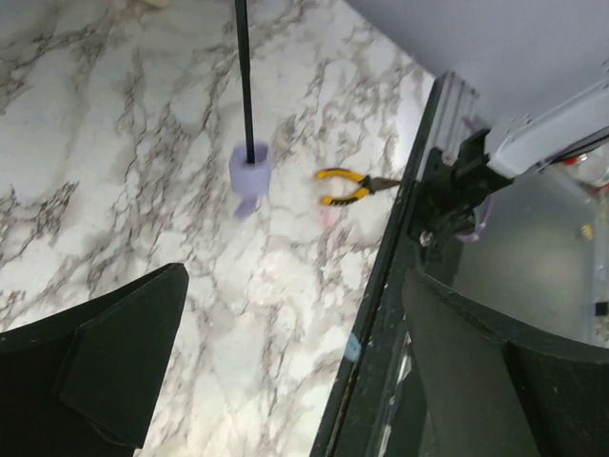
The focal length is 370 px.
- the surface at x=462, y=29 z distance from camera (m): 0.70
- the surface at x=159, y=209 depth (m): 0.43
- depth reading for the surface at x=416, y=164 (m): 0.65
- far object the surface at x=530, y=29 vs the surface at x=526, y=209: surface at x=526, y=209
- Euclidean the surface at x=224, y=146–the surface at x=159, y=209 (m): 0.12
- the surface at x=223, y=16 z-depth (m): 0.55
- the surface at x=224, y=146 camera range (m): 0.49
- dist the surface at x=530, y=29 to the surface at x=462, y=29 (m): 0.11
